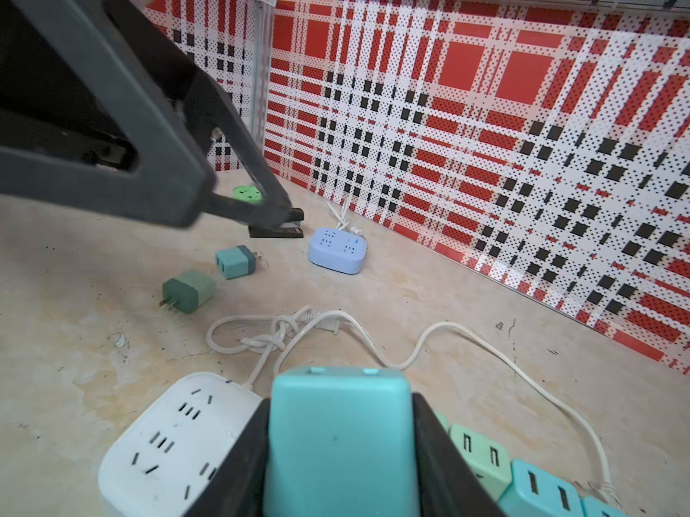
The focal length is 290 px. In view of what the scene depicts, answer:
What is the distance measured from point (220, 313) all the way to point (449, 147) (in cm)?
55.4

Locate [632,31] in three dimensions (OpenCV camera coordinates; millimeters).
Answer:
(430, -320, 439)

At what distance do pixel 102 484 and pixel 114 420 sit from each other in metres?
0.070

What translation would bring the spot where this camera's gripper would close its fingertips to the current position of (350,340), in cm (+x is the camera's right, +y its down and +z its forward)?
(1.1, 4.8, 27.1)

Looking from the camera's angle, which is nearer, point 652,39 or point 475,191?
point 652,39

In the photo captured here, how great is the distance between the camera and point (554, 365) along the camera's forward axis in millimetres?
422

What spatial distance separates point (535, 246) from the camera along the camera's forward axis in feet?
1.986

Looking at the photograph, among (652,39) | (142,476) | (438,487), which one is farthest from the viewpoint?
(652,39)

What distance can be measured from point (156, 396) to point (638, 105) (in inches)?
29.24

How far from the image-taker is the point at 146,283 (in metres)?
0.362

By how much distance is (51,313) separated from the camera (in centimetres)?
29.3

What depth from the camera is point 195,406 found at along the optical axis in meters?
0.224

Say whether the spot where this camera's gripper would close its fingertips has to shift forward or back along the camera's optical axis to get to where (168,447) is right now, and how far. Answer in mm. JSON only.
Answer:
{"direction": "forward", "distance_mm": 101}

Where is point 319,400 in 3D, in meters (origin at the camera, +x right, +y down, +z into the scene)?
(-0.007, 0.035, 0.078)

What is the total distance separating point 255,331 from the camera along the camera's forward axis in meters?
0.341

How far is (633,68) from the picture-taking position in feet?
1.482

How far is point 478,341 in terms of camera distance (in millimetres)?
412

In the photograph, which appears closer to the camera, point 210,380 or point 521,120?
point 210,380

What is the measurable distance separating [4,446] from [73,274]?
204 mm

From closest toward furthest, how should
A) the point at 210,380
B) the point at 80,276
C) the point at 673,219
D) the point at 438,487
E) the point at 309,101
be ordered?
1. the point at 438,487
2. the point at 210,380
3. the point at 80,276
4. the point at 673,219
5. the point at 309,101

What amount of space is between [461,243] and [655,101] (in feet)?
1.194

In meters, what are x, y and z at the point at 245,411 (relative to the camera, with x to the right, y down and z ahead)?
(-0.079, 0.113, 0.229)

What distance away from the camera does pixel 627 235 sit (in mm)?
521

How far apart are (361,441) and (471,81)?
2.186 ft

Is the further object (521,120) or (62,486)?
(521,120)

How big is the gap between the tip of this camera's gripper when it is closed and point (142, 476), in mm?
167

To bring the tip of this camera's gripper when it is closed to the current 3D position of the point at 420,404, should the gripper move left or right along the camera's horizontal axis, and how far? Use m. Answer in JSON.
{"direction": "right", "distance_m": 0.027}
